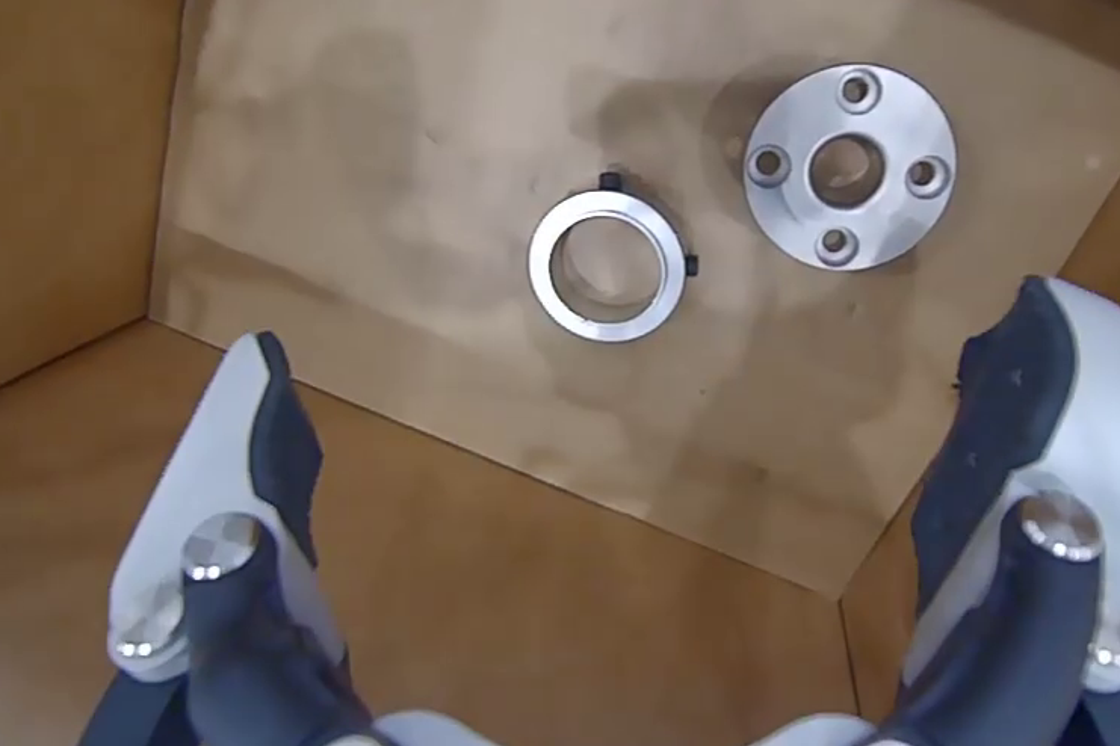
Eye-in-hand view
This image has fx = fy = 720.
the round grey metal flange located at 853,157 width (real) ... 56 mm
camera range to the round grey metal flange located at 853,157 ... 202 mm
